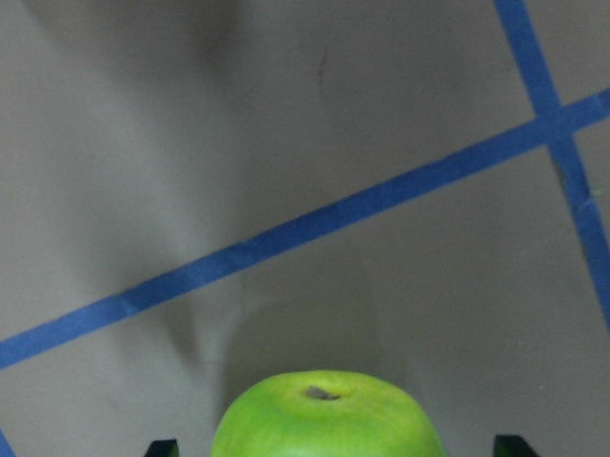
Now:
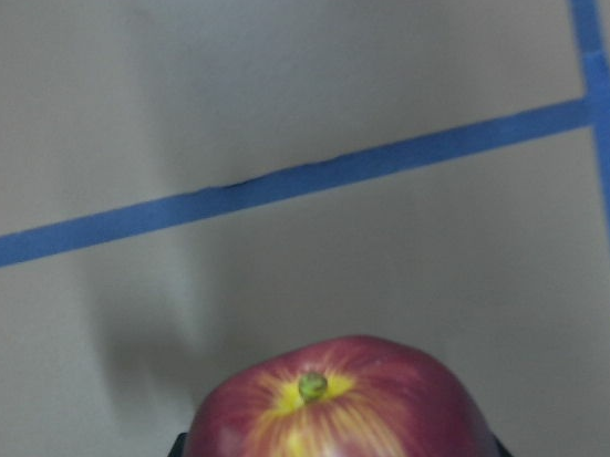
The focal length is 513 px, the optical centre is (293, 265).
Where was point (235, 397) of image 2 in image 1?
moved
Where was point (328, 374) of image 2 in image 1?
moved
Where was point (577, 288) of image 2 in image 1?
out of view
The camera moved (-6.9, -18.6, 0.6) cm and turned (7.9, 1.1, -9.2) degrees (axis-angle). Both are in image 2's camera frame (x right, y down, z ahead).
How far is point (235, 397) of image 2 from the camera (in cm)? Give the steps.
Same point in image 1: it moved, so can't triangulate
Depth: about 13.9 cm
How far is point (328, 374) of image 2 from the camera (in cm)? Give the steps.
Same point in image 1: it moved, so can't triangulate
Depth: about 13.9 cm
